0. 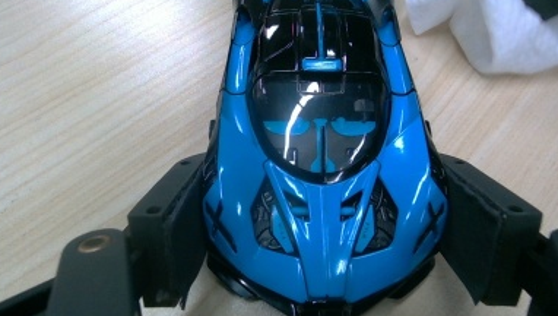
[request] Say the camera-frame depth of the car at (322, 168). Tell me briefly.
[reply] The car at (322, 168) is at a depth of 7.8 centimetres.
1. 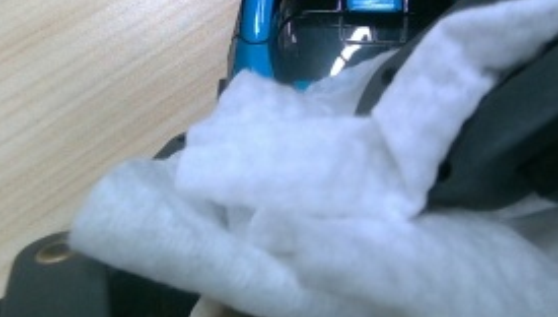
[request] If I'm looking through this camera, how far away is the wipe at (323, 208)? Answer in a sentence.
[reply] The z-distance from the camera to the wipe at (323, 208) is 5.2 centimetres.
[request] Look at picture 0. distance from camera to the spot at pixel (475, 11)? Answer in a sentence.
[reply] Judging by eye, the spot at pixel (475, 11) is 12.6 centimetres from the camera.
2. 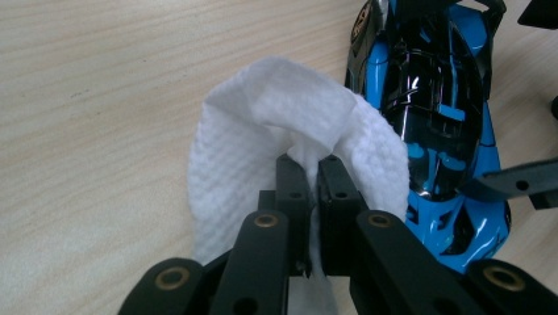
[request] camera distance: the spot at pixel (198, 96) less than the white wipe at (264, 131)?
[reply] no
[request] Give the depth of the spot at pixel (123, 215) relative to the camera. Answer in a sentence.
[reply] The spot at pixel (123, 215) lies at roughly 9.9 centimetres from the camera.
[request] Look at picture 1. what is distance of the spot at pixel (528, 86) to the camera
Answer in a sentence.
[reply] From the lens, the spot at pixel (528, 86) is about 4.8 centimetres away.
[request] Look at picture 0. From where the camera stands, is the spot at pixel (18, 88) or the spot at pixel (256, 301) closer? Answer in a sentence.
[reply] Comparing the spot at pixel (18, 88) and the spot at pixel (256, 301), the smaller distance from the camera belongs to the spot at pixel (256, 301).
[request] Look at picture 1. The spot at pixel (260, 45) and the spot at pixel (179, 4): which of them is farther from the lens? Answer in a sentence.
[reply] Out of the spot at pixel (260, 45) and the spot at pixel (179, 4), the one further from the camera is the spot at pixel (179, 4).
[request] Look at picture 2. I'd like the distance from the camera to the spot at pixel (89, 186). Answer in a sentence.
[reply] The camera depth at the spot at pixel (89, 186) is 9.9 centimetres.
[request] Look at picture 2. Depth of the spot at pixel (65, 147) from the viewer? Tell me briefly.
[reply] The depth of the spot at pixel (65, 147) is 10.2 centimetres.
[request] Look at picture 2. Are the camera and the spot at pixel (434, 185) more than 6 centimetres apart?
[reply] yes
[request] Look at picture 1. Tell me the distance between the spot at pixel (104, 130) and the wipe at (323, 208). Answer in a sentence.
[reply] distance from the spot at pixel (104, 130) to the wipe at (323, 208) is roughly 8.8 centimetres
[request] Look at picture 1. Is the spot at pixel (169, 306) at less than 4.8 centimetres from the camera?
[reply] no
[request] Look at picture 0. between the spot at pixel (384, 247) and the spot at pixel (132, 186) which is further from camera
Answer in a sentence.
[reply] Of the spot at pixel (384, 247) and the spot at pixel (132, 186), the one farther from the camera is the spot at pixel (132, 186).
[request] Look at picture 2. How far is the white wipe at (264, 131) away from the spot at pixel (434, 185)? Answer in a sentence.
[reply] The white wipe at (264, 131) and the spot at pixel (434, 185) sit about 6.6 centimetres from each other.
